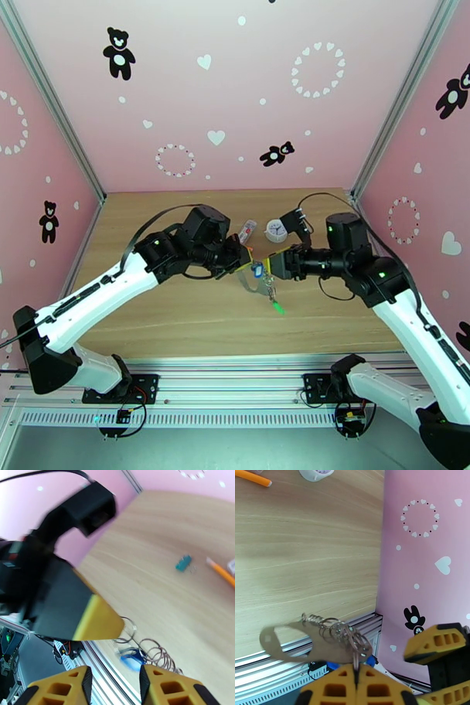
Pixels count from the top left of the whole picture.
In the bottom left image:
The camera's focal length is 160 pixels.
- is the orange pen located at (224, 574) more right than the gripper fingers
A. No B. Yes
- B. Yes
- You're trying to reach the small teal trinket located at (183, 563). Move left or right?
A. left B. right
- B. right
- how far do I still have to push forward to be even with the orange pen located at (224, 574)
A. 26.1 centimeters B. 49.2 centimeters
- A. 26.1 centimeters
